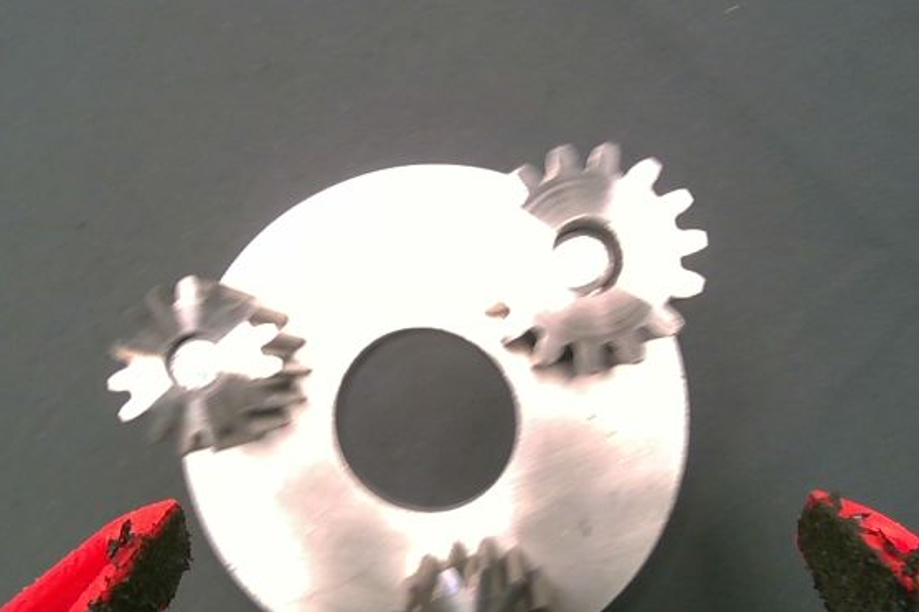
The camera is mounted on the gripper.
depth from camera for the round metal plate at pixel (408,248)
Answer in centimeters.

17.0

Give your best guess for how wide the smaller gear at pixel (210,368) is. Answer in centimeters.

4.3

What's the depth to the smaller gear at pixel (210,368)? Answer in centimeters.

14.8

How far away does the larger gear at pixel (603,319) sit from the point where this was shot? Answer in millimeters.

137

